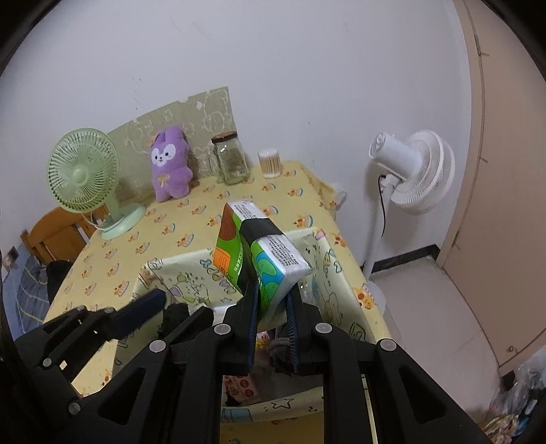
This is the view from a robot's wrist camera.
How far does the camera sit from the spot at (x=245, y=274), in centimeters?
13.1
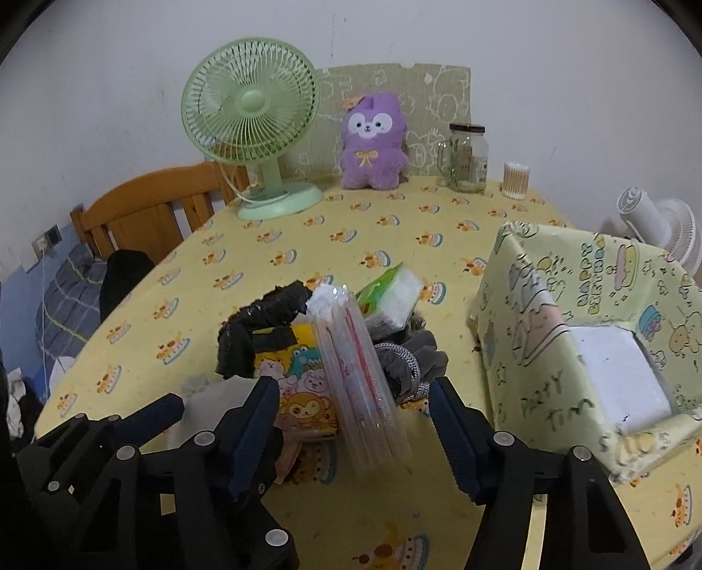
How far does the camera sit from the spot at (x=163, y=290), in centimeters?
32.9
